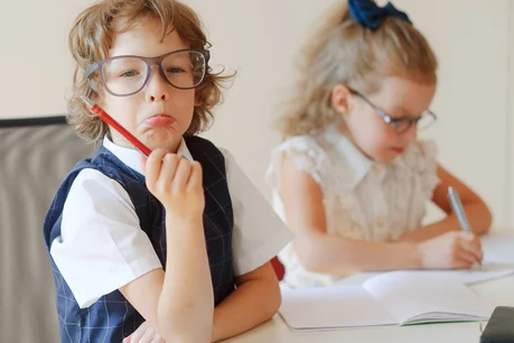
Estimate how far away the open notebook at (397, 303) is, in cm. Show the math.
Opposite edges: (278, 311), (481, 300)
True span ≈ 32.8 cm
Span in pixels = √((481 - 278)² + (311 - 300)²) = 203 px
Focal length ≈ 840 px
Depth = focal length × true span / span in pixels = 840 × 32.8 / 203 = 135.7 cm
